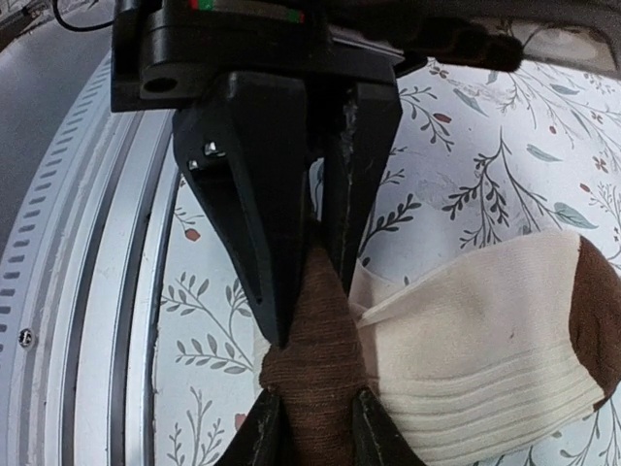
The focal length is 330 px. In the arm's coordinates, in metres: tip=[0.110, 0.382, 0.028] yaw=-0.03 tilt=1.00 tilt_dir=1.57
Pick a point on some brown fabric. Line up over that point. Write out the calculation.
Brown fabric: pixel (317, 376)
Going straight down, the gripper lands at: (319, 402)
Gap right in the picture ≈ 0.002 m
Gap up in the picture ≈ 0.005 m
Picture right, in the arm's axes = (cos(yaw), sin(yaw)) = (cos(-0.03), sin(-0.03)) = (1.000, -0.030)
Picture up, in the arm's axes = (-sin(yaw), cos(yaw)) = (0.030, 1.000)
Move = gap right * picture right + gap up * picture up = 0.002 * (1.000, -0.030) + 0.005 * (0.030, 1.000) = (0.002, 0.005) m
New position = tip + move = (0.110, 0.382) + (0.002, 0.005) = (0.112, 0.387) m
Distance to move = sqrt(0.002^2 + 0.005^2) = 0.005 m
Lined up to begin with (within 0.02 m)? 0.005 < 0.02, so yes
